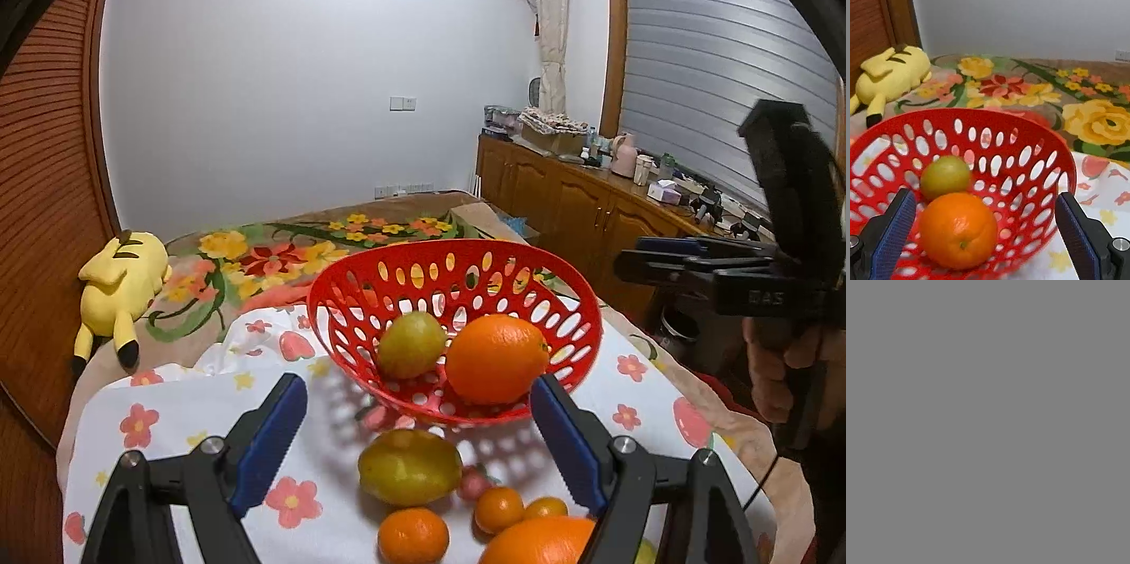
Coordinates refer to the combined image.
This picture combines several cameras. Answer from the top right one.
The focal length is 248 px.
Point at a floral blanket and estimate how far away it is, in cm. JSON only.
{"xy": [1112, 119], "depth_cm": 86.1}
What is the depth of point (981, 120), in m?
0.33
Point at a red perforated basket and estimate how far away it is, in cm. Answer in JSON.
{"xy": [951, 113], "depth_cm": 33.6}
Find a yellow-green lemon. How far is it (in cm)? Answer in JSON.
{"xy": [945, 178], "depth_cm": 28.7}
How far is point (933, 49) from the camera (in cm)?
238.7
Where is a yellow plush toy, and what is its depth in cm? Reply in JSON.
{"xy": [891, 75], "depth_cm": 100.6}
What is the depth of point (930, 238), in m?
0.20
